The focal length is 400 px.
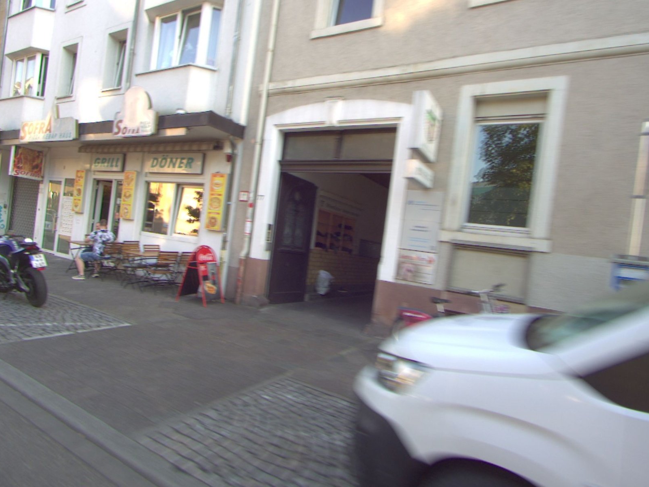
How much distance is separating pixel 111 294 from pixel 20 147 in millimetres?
7767

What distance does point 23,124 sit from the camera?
448 inches

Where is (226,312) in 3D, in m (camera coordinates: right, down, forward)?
(-1.84, 1.23, 7.38)

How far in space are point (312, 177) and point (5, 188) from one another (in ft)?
42.3

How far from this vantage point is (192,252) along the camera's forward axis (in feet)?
30.4

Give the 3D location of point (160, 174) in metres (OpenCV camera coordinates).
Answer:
(-4.13, -1.66, 9.98)

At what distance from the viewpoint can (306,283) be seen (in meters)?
9.42

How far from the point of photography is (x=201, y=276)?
7.55 m

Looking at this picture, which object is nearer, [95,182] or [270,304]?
[270,304]

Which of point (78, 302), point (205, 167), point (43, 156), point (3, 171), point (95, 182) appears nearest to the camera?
point (78, 302)

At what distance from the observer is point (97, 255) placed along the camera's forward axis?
8.98 m

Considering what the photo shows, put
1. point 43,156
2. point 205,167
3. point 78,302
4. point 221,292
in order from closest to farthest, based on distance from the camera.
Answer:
point 78,302 → point 221,292 → point 205,167 → point 43,156

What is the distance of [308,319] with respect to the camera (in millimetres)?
7423

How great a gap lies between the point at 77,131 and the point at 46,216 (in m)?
4.47

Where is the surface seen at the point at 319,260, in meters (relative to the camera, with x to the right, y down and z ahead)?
(-0.15, 0.42, 10.15)

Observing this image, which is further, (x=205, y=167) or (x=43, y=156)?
(x=43, y=156)

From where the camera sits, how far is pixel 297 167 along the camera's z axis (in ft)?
26.3

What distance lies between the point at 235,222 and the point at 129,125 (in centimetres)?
317

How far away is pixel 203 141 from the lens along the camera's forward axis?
9010 millimetres

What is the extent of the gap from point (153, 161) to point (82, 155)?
11.3ft

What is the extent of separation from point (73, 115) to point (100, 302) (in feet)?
25.0

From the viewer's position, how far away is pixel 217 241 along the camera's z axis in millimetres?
8743
